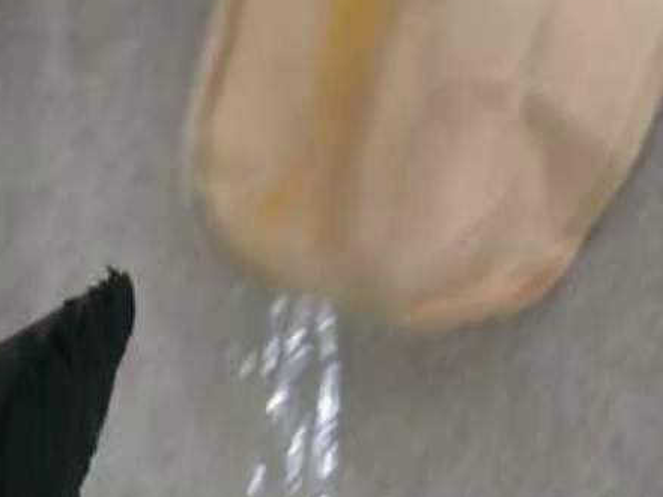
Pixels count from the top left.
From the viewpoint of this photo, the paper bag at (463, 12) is 16.4 centimeters away.
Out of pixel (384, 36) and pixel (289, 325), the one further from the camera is pixel (289, 325).
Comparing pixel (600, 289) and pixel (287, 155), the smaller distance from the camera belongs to pixel (287, 155).
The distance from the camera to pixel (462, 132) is 17.1 centimeters.
